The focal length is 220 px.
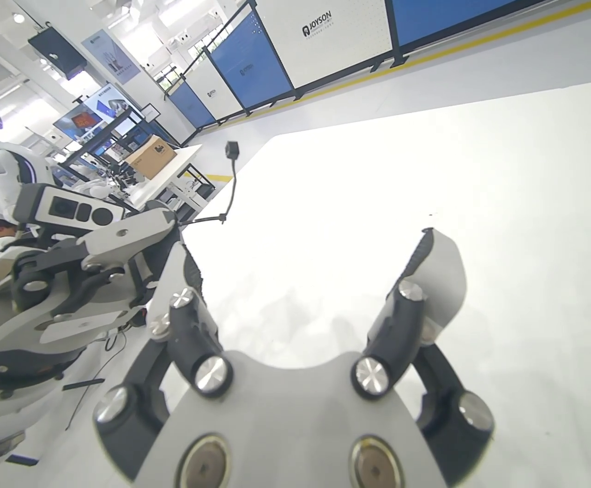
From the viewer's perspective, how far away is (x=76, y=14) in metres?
3.151

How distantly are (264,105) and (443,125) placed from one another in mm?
3496

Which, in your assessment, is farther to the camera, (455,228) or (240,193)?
(240,193)

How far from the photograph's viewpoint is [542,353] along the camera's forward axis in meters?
0.142

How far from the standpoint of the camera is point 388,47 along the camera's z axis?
6.144 ft

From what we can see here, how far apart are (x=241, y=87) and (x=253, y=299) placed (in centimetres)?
379.6

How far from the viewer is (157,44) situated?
393.6 centimetres

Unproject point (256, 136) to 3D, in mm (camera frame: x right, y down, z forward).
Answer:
(-531, -1232, 2648)

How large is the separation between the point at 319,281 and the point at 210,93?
4.518 meters

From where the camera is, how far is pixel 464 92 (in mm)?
1253

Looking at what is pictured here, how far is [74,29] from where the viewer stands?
10.501ft

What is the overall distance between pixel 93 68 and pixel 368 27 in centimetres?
467.8

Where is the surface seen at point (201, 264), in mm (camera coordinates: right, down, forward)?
(-204, 65, 435)

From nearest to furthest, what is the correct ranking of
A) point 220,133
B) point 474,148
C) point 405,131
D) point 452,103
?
point 474,148, point 405,131, point 452,103, point 220,133

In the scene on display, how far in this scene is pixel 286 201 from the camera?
412 millimetres

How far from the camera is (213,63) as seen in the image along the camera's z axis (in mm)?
3075

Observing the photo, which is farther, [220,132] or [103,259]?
[220,132]
